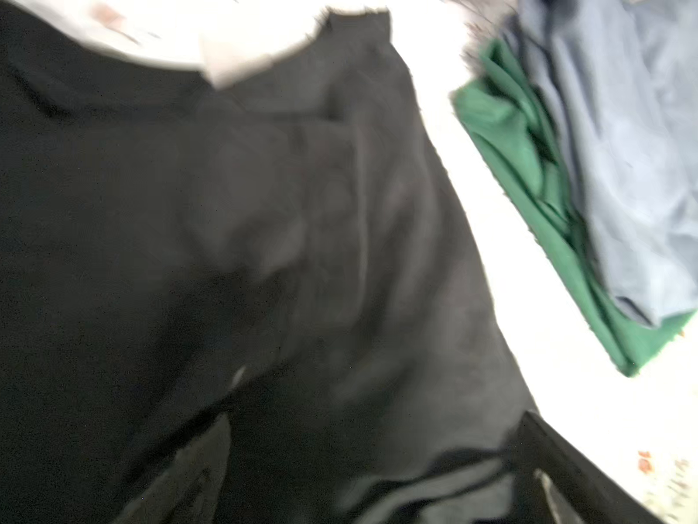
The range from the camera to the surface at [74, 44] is 13 cm.
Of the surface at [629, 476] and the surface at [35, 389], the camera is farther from the surface at [629, 476].
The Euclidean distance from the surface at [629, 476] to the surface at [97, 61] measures 33 cm.
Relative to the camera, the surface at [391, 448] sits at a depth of 12 cm.
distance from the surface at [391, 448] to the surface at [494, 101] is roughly 20 cm
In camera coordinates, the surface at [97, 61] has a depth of 13 cm.
